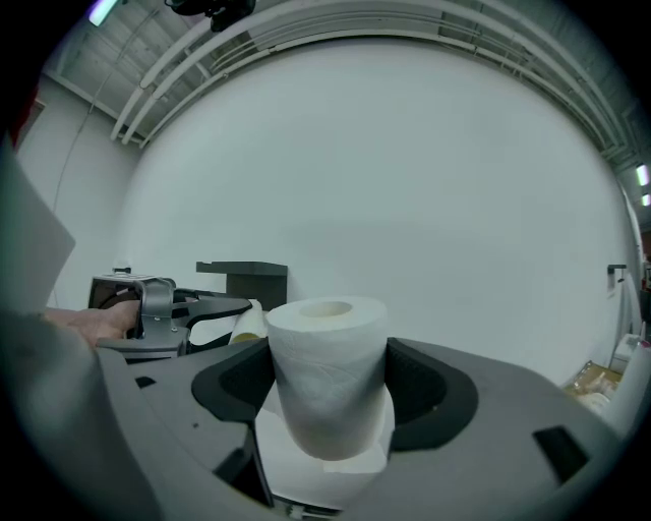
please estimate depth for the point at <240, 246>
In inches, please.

13.4 in

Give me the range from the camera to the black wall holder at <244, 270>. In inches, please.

8.8 in

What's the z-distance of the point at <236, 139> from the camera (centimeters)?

40.2 cm

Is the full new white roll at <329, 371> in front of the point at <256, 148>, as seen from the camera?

yep

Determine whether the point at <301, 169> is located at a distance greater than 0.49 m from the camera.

nope

